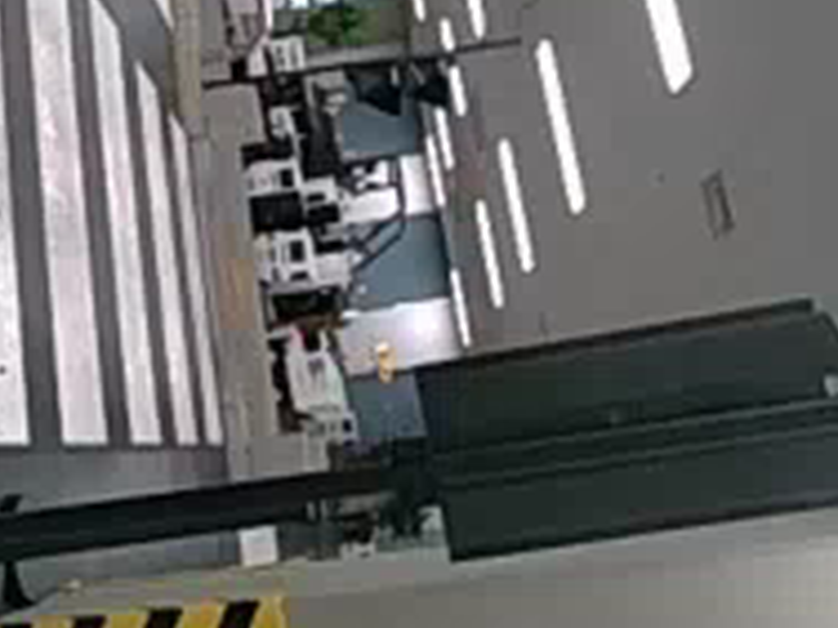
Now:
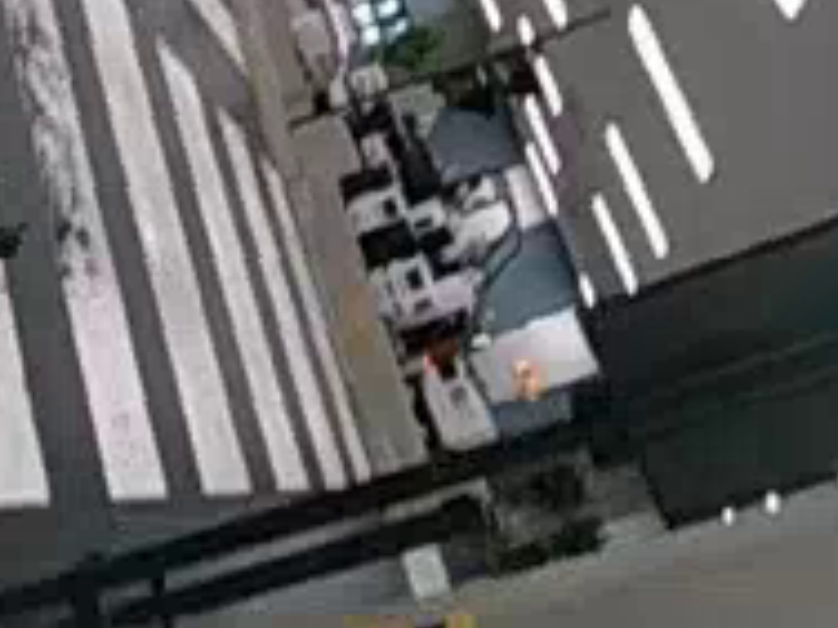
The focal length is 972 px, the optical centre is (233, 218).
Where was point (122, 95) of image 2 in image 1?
[46, 43]
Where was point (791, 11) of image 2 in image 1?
[675, 85]
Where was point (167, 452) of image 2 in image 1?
[34, 401]
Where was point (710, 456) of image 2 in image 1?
[496, 511]
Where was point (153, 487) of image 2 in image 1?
[17, 433]
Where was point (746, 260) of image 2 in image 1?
[558, 353]
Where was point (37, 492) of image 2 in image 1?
out of view
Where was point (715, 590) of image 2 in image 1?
[489, 605]
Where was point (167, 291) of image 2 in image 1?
[59, 246]
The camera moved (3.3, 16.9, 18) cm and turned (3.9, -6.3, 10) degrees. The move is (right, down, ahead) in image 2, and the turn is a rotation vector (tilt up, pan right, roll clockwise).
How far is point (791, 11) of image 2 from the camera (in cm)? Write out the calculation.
Match in image 1: (675, 85)
Lens distortion: small
Corrected for the turn = (675, 85) rotated by (-3.9, 6.3, -10) degrees = (779, 58)
Parallax in y = 58 − 11 = 47 px
Pixels from centre = 58 − 218 = -160 px
Depth = (focal length × move down − pixels from centre × move ahead) / parallax = (972 × 16.9 − (-160) × 18) / 47 = (16426.8 − (-2880)) / 47 = 19306.8 / 47 = 410.8 cm
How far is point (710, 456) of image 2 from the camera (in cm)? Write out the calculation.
Match in image 1: (496, 511)
Lens distortion: small
Corrected for the turn = (496, 511) rotated by (-3.9, 6.3, -10) degrees = (678, 535)
Parallax in y = 535 − 456 = 79 px
Pixels from centre = 535 − 218 = 317 px
Depth = (focal length × move down − pixels from centre × move ahead) / parallax = (972 × 16.9 − 317 × 18) / 79 = (16426.8 − 5706) / 79 = 10720.8 / 79 = 135.7 cm
